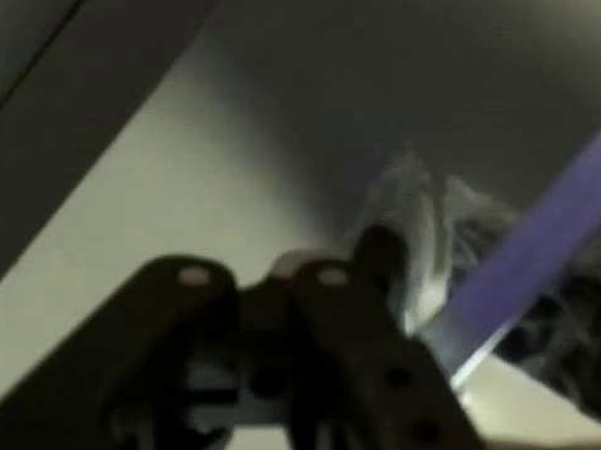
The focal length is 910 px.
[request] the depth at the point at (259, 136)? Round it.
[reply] 22 cm
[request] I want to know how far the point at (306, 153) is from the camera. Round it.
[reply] 22 cm
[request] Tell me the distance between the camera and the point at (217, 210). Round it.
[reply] 23 cm
